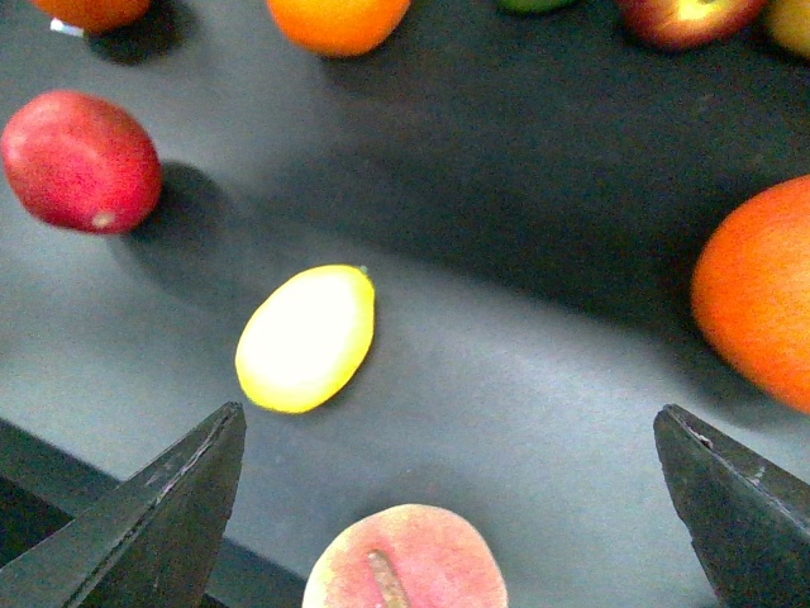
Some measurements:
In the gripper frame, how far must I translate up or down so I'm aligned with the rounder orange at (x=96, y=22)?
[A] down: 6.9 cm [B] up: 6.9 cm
B
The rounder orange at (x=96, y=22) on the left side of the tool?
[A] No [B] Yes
B
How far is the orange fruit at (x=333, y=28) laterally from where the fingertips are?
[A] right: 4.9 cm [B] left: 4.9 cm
B
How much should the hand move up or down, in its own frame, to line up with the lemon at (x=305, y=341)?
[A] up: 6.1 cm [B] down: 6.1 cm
B
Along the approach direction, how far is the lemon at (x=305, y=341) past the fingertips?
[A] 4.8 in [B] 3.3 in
A
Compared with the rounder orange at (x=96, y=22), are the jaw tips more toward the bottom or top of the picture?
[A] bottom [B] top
A
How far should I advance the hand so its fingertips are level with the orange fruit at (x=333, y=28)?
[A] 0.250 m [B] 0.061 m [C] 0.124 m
A
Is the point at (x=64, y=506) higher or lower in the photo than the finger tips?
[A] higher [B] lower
B
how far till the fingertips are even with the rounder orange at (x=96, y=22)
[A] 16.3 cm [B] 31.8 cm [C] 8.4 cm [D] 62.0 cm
B
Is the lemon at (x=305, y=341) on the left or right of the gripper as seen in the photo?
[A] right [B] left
B
